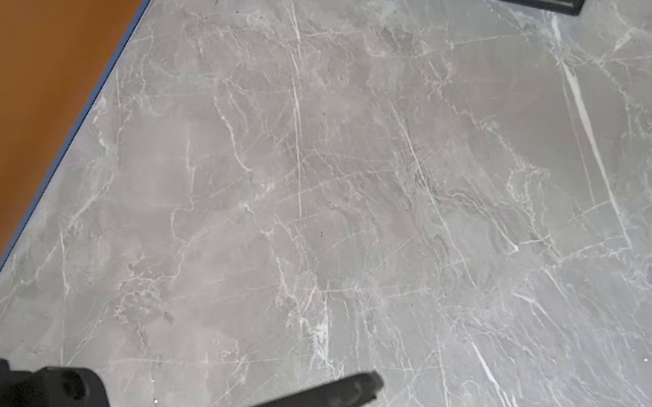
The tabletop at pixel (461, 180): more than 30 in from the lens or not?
no

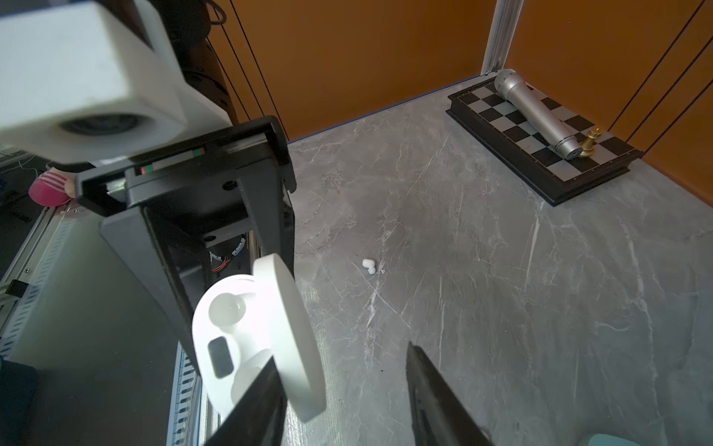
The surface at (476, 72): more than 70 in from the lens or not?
no

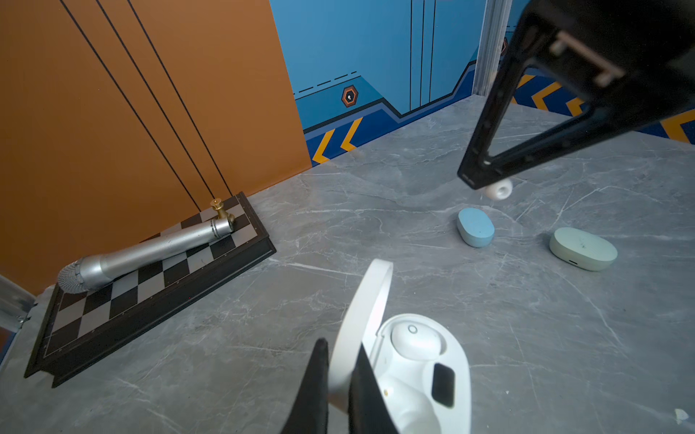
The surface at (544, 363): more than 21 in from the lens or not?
no

